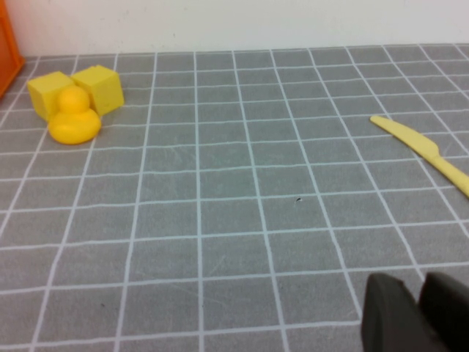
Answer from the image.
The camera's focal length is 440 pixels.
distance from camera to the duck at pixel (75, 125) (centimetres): 42
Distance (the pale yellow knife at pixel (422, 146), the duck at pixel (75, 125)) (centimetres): 34
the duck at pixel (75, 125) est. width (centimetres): 4
